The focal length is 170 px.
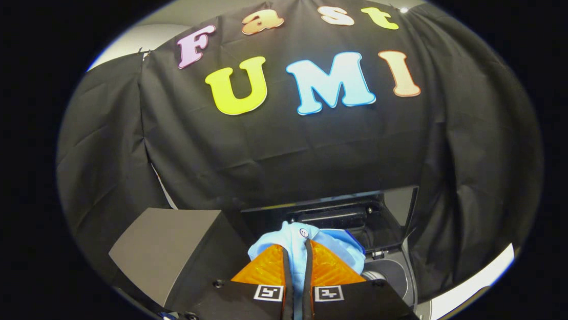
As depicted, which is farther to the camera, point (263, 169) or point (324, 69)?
point (263, 169)

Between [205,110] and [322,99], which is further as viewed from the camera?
[205,110]

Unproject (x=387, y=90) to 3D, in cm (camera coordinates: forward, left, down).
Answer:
(59.9, -45.5, -38.4)

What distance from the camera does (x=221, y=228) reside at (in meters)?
0.32

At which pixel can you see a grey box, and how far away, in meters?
(174,244), 0.242 meters

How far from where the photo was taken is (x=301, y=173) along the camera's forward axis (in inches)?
32.02

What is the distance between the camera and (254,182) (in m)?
0.87

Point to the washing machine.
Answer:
(387,270)

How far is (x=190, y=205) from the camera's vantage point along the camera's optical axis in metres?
0.86

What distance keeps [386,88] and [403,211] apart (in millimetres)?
644

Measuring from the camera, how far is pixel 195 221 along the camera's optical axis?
318mm

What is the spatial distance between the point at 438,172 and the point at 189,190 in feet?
4.77

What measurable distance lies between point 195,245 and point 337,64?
33.69 inches

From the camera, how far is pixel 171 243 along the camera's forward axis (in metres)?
0.24

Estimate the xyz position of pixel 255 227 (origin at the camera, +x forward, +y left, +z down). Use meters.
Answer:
(0.336, 0.065, 0.168)

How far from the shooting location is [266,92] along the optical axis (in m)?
0.73

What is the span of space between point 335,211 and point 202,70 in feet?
3.17

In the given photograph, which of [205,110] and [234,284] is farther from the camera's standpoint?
[205,110]

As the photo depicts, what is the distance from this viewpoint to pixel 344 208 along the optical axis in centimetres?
28.3

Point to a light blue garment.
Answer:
(298, 241)
